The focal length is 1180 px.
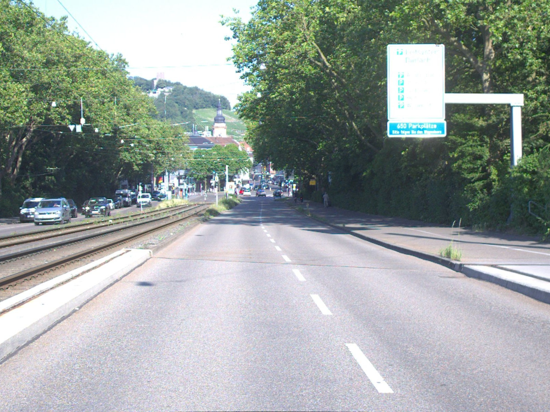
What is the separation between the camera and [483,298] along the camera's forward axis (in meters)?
18.2

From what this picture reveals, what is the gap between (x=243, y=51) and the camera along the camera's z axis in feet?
213

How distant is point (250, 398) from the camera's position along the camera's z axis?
903cm

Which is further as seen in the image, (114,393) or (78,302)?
(78,302)

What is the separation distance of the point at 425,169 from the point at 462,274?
37183 mm

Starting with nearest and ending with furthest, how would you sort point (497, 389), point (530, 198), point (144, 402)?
point (144, 402)
point (497, 389)
point (530, 198)

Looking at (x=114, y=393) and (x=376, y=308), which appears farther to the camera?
(x=376, y=308)

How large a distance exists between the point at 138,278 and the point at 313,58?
4732 cm

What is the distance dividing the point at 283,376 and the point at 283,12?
5377 cm

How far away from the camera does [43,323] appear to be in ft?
41.6

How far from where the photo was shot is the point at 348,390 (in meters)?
9.33

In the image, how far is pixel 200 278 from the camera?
71.3 feet

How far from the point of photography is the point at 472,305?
1699 cm

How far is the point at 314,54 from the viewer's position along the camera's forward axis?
66.9m

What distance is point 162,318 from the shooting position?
1480 cm

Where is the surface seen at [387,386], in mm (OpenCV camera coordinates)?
(914, 1453, 9566)

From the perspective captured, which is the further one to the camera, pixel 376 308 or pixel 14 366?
pixel 376 308

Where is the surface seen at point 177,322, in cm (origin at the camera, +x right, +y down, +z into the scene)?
(-119, 141, 1433)

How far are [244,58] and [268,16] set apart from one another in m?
3.63

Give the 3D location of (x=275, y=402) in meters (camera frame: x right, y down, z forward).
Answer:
(0.00, 1.47, 8.87)

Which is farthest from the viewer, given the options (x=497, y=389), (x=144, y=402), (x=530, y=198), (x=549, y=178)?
(x=530, y=198)

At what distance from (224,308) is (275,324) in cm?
210

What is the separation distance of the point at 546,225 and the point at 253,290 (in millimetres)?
16995
